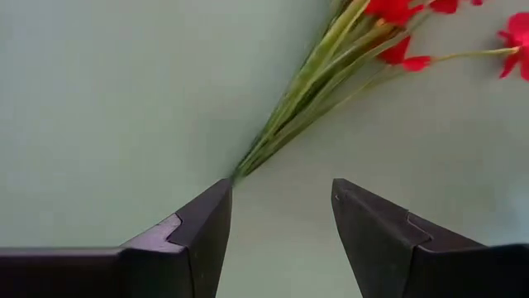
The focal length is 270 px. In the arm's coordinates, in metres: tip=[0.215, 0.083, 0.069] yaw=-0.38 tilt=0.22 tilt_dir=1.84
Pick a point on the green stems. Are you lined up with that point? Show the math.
Green stems: at (289, 124)
Spot straight below the gripper: (293, 153)
Gap right in the picture: about -0.003 m
Gap up in the picture: about 0.020 m
Picture right, in the arm's axes = (cos(yaw), sin(yaw)) = (cos(-0.38), sin(-0.38)) = (0.929, -0.371)
Picture up, in the arm's axes = (-sin(yaw), cos(yaw)) = (0.371, 0.929)
Move = gap right * picture right + gap up * picture up = -0.003 * (0.929, -0.371) + 0.020 * (0.371, 0.929) = (0.005, 0.020) m
Goal = tip + move = (0.215, 0.083) + (0.005, 0.020) = (0.220, 0.103) m
Distance to move = sqrt(0.005^2 + 0.020^2) = 0.021 m
Lined up (within 0.02 m)? 0.021 >= 0.02, so no
